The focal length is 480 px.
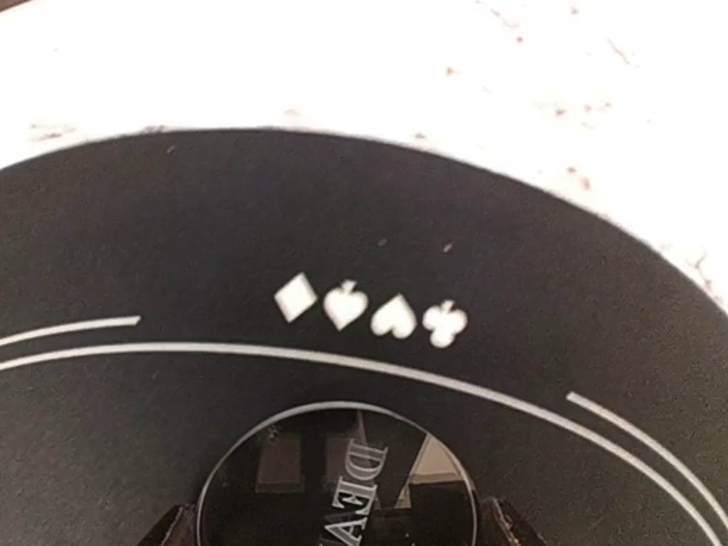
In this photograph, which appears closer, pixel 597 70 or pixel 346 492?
pixel 346 492

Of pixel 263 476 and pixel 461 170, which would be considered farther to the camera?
pixel 461 170

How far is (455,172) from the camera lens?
0.369ft

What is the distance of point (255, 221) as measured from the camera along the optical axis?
105 millimetres

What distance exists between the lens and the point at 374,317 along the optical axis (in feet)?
0.34

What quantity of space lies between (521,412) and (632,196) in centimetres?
6.7

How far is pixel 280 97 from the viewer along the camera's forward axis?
0.11 meters

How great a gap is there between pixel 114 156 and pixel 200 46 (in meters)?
0.04

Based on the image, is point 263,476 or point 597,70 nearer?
point 263,476

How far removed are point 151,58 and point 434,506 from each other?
12.9 centimetres

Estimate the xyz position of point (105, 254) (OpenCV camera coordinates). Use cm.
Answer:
(-5.9, -0.5, 10.0)

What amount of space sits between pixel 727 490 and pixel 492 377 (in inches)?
3.59

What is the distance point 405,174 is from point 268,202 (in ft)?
0.10

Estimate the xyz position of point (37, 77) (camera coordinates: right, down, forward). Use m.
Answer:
(-0.091, -0.056, 0.107)

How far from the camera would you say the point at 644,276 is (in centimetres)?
11.4

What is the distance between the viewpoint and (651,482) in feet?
0.34

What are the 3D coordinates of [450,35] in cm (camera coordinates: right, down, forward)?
(2.4, -6.5, 12.2)

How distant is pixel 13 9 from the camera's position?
0.359ft

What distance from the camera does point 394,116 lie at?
11.5cm

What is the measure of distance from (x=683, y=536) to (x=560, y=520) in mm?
47

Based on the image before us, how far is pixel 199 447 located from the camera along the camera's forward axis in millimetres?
95
